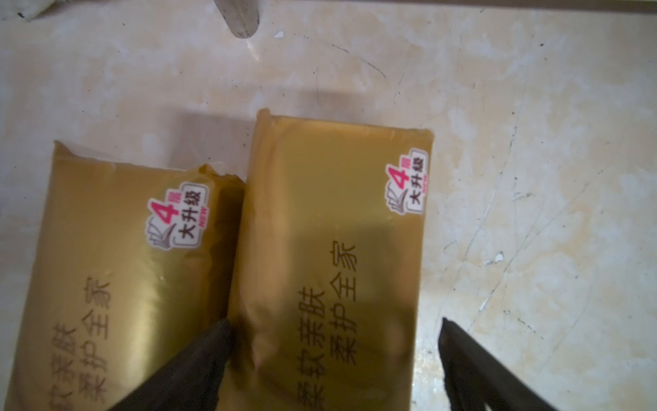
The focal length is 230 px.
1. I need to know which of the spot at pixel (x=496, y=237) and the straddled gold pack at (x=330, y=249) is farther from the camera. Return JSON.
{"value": "spot at pixel (x=496, y=237)"}
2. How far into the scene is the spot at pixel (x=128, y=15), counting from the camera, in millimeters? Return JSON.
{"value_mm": 179}
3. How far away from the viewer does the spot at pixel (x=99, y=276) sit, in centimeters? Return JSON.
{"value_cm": 9}
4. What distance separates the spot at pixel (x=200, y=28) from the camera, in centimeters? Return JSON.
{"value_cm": 18}
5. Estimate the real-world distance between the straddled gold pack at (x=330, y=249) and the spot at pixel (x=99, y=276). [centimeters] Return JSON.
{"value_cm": 9}
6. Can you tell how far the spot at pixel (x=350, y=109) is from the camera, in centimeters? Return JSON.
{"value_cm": 17}
